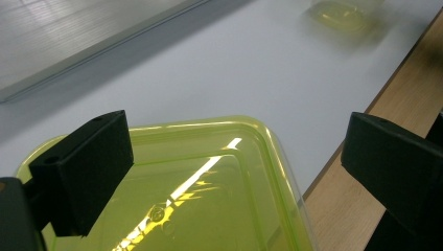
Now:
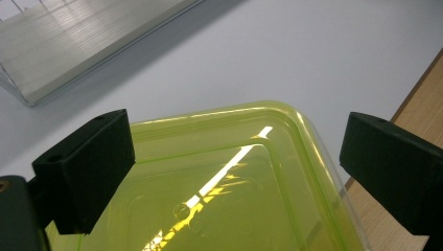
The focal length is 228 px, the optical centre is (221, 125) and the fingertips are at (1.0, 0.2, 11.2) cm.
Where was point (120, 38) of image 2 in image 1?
[102, 40]
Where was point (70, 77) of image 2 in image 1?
[46, 76]
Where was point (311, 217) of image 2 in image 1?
[273, 222]
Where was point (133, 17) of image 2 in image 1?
[117, 20]
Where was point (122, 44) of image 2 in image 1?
[103, 46]
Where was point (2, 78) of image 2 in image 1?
out of view
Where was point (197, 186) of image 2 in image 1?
[170, 191]
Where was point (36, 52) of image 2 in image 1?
[7, 46]
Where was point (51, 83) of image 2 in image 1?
[25, 80]
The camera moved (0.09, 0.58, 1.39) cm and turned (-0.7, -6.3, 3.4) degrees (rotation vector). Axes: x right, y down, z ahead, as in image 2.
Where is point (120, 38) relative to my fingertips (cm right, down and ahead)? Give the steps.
In image 1: (102, 40)
Lens distortion: small
With the camera's turn undone = (102, 40) rotated by (0.7, 6.3, -3.4) degrees = (127, 47)
Parallax in y = 47 - 38 = 9 px, too small to triangulate
Depth by eye ≈ 23.9 cm
Right of the camera ≈ -10.7 cm
Down from the camera ≈ -9.3 cm
Offset = (right, down, depth) - fingertips = (-10.7, -9.3, 23.9) - (1.0, 0.2, 11.2) = (-11.7, -9.5, 12.7) cm
Between the fingers? no
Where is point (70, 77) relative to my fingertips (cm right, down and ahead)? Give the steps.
In image 1: (46, 76)
Lens distortion: small
With the camera's turn undone = (46, 76) rotated by (0.7, 6.3, -3.4) degrees = (80, 86)
Parallax in x = 80 - 70 = 10 px
Pixels from centre = 80 - 221 = -141 px
Depth = (focal length × move right - pixels from centre × move ahead) / parallax = (228 × 0.09 - (-141) × 1.39) / 10 = (20.52 - (-195.99)) / 10 = 216.51 / 10 = 21.7 cm
Right of the camera ≈ -14.6 cm
Down from the camera ≈ -4.6 cm
Offset = (right, down, depth) - fingertips = (-14.6, -4.6, 21.7) - (1.0, 0.2, 11.2) = (-15.6, -4.8, 10.5) cm
Between the fingers? no
